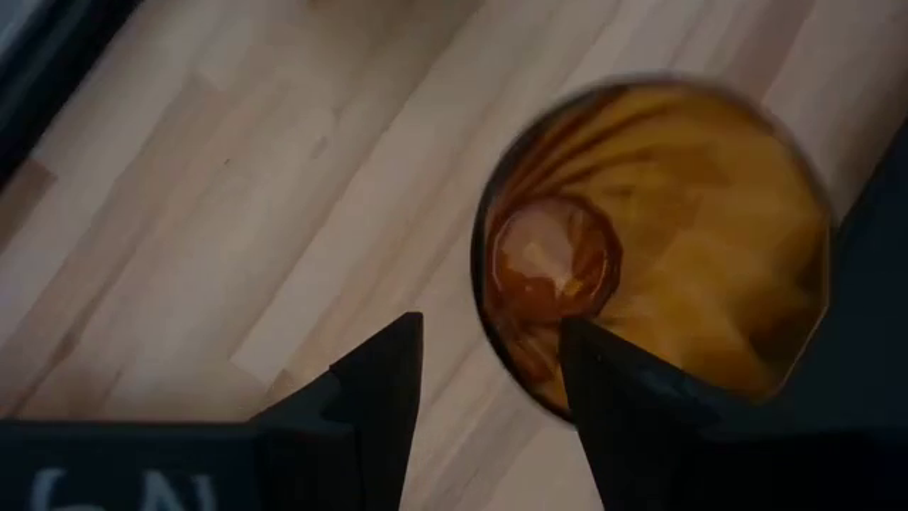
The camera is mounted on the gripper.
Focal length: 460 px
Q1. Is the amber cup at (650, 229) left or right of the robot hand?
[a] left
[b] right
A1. b

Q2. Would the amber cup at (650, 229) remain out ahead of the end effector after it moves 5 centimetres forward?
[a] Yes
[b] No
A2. a

